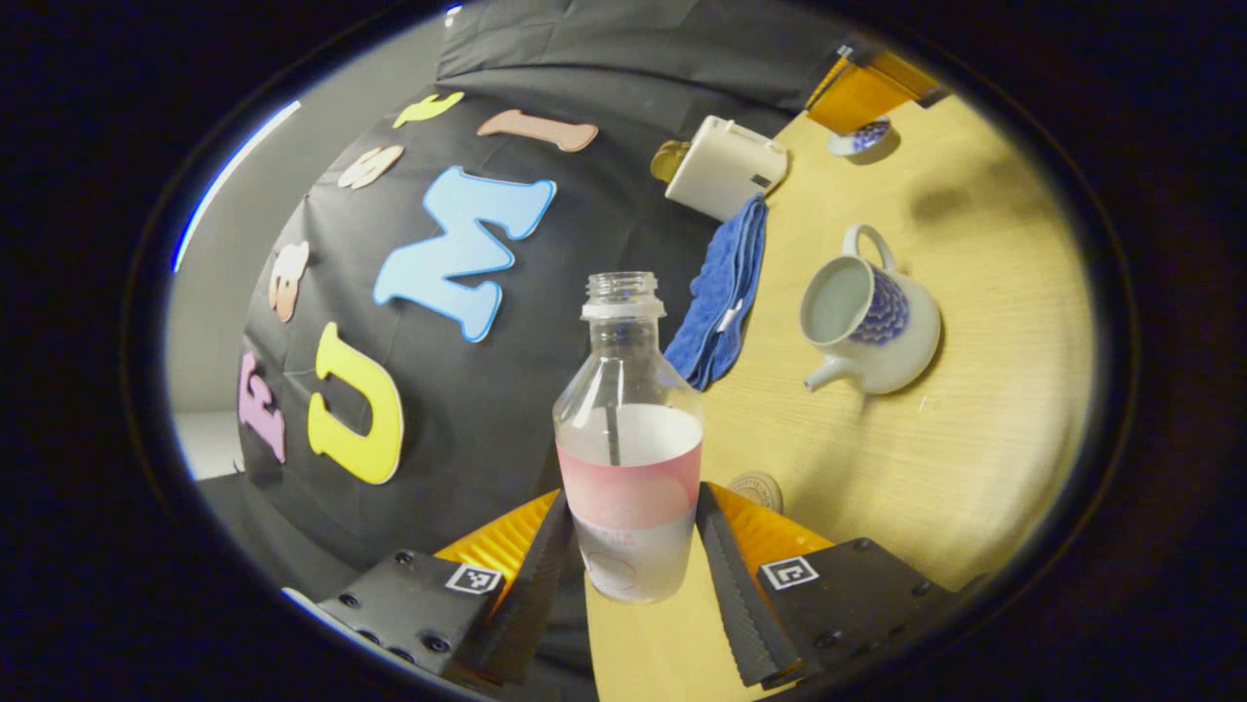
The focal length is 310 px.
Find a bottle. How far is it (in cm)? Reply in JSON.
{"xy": [628, 439], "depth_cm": 9.5}
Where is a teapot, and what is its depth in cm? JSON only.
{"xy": [870, 327], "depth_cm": 11.9}
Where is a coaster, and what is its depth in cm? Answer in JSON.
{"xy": [758, 487], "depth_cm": 22.6}
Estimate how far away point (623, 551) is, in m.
0.101
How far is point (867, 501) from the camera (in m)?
0.123
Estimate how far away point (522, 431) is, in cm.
50.6
